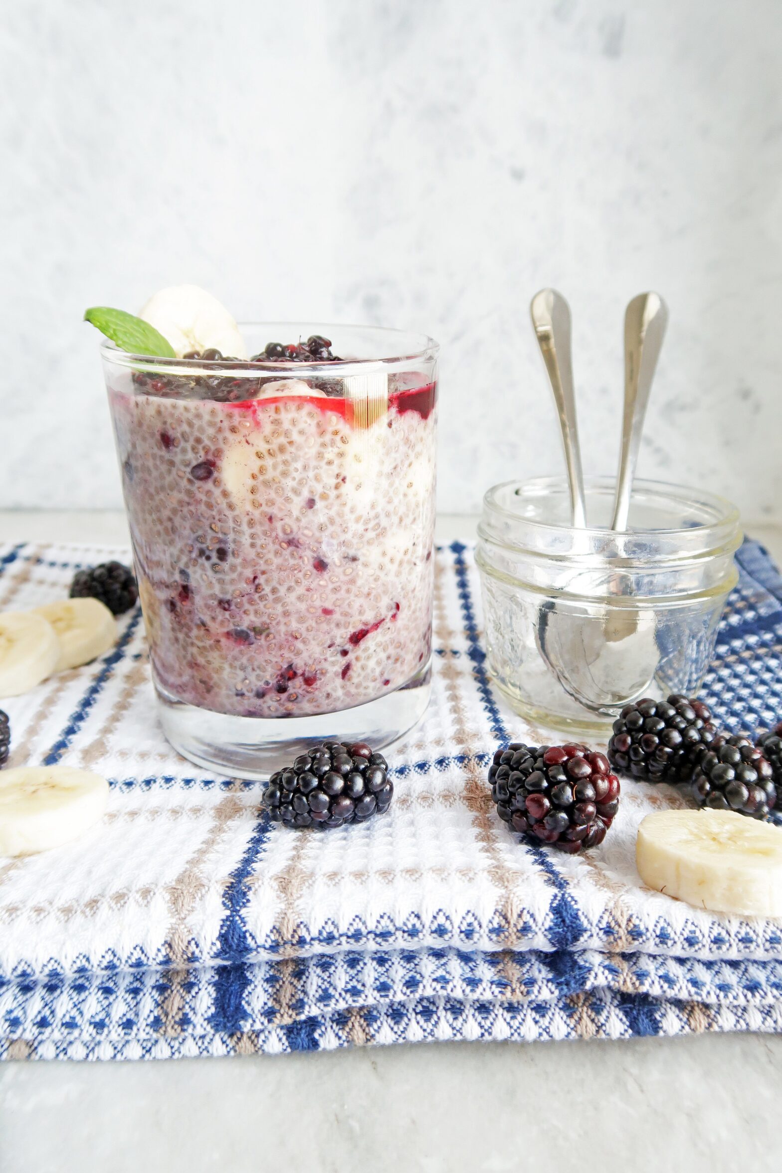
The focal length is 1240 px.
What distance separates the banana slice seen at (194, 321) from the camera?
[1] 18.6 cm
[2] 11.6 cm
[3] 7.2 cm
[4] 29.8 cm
[4]

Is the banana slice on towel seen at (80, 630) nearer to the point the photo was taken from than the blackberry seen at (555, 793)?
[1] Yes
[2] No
[2]

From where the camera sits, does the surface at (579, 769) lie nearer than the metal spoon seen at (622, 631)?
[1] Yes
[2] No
[1]

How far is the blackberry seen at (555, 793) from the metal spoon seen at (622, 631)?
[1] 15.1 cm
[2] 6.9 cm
[2]

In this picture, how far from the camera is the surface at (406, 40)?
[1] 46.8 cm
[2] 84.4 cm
[1]

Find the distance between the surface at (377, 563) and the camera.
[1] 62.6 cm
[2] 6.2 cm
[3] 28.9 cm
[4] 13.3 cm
[3]

